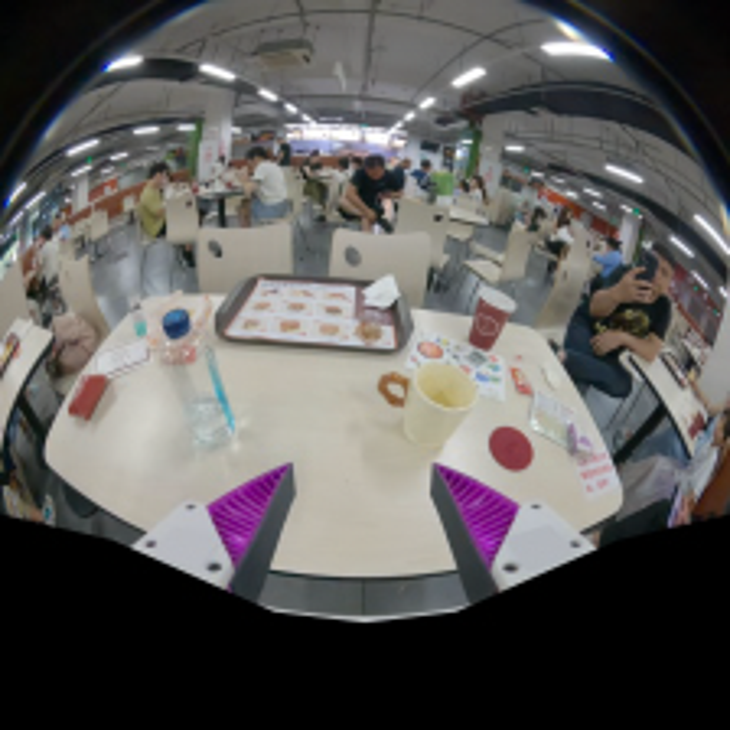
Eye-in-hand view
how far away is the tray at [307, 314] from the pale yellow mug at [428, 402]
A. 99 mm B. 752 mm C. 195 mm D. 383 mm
D
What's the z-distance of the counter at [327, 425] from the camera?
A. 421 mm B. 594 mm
A
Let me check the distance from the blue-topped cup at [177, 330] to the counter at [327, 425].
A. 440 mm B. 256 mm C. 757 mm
B
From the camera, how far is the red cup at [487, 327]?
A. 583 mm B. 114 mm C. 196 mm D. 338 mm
A
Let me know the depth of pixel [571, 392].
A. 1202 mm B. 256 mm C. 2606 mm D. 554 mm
D
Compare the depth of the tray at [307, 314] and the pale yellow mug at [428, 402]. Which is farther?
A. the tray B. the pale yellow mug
A
